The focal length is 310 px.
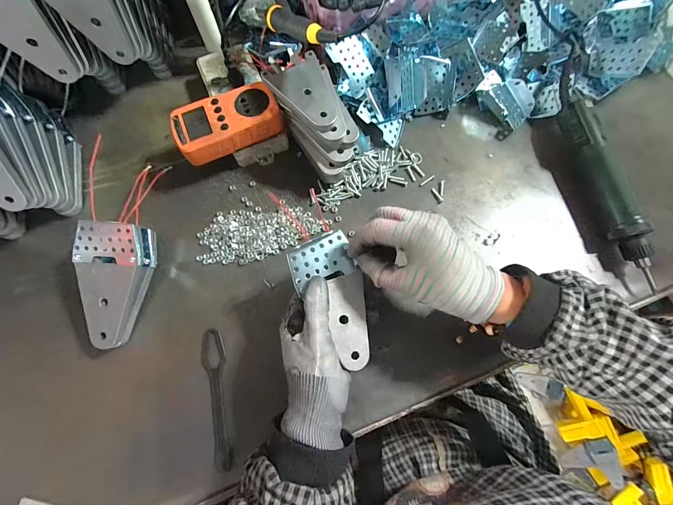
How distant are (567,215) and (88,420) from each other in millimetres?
625

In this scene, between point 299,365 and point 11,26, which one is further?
point 11,26

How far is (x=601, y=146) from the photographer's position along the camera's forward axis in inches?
15.45

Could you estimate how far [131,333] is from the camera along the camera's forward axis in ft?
1.181

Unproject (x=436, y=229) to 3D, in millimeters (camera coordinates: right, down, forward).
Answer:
(80, -18, 250)

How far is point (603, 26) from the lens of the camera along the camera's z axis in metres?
0.463

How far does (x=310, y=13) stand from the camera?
44.4 centimetres

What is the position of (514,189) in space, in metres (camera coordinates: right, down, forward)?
(0.238, -0.084, 0.417)

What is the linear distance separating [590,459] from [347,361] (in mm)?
1226

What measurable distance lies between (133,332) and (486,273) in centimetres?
38.5

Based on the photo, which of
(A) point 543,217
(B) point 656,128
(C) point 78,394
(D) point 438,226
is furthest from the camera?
(B) point 656,128

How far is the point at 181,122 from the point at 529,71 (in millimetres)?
485

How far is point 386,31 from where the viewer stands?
0.436 metres

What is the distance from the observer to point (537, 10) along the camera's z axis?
465mm

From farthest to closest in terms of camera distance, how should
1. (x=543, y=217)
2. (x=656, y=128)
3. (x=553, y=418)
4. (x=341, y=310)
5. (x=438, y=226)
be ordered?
(x=553, y=418) → (x=656, y=128) → (x=543, y=217) → (x=341, y=310) → (x=438, y=226)

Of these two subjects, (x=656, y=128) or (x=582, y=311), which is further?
(x=656, y=128)

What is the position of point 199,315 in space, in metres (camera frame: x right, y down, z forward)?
(-0.163, 0.075, 0.370)

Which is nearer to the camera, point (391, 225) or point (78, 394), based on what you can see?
point (391, 225)

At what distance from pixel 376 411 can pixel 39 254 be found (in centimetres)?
45.6

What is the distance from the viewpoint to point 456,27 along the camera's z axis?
45.5 centimetres

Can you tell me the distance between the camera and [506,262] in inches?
15.00

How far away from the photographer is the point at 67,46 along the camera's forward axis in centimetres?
36.0

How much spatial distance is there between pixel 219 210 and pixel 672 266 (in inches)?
22.91
